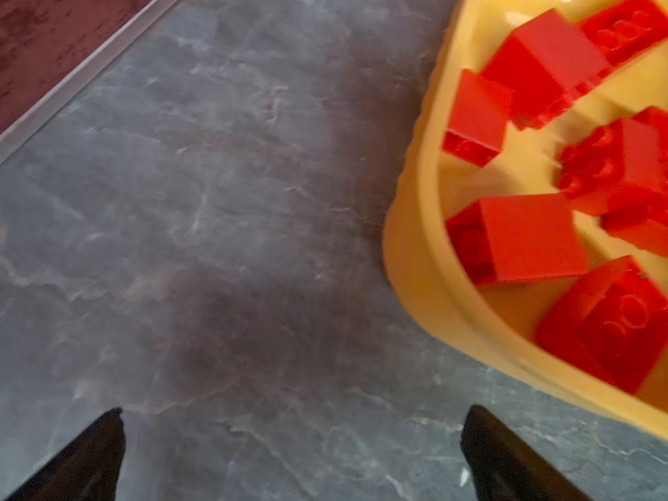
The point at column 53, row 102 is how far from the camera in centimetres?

About 19.8 cm from the camera.

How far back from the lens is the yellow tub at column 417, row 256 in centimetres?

Roughly 11.0 cm.

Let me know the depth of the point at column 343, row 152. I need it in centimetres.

Roughly 17.3 cm.

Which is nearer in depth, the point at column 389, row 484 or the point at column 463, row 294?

Looks like the point at column 463, row 294.

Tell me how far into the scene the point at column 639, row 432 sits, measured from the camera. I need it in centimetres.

I'd say 17.4 cm.

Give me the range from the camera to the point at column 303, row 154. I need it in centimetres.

It's 16.8 cm away.

